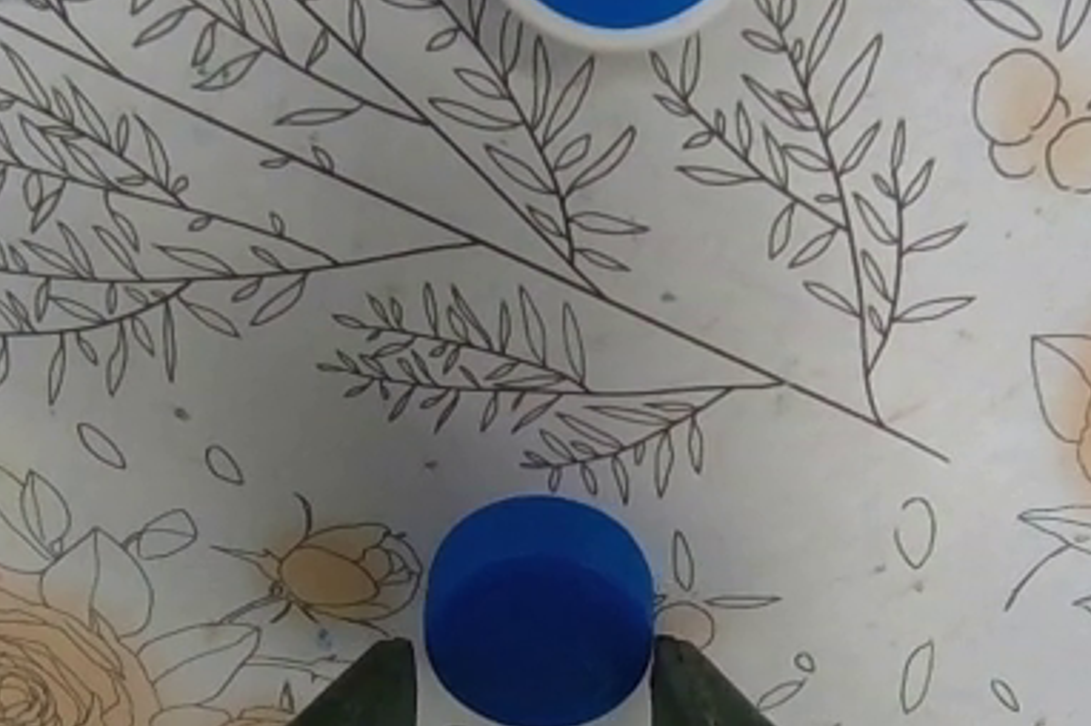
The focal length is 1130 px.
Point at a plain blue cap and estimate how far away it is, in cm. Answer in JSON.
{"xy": [538, 581], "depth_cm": 13.6}
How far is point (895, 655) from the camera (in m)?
0.16
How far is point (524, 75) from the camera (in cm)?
11.7
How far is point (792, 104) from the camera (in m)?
0.12
